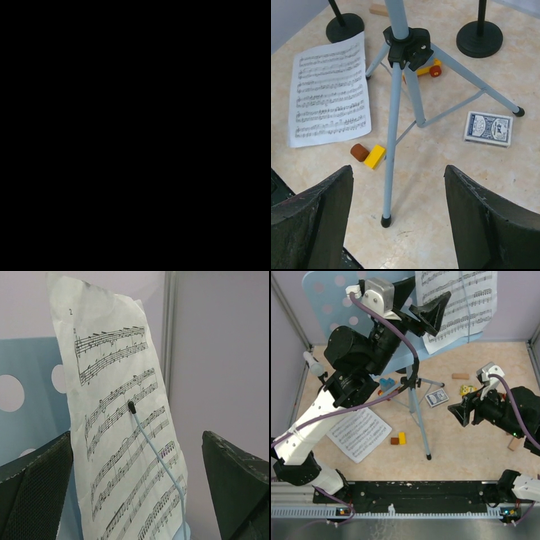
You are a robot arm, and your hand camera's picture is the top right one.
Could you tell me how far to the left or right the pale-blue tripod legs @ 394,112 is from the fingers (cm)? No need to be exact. left: 1cm
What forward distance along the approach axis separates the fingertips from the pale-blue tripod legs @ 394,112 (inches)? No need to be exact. 6in
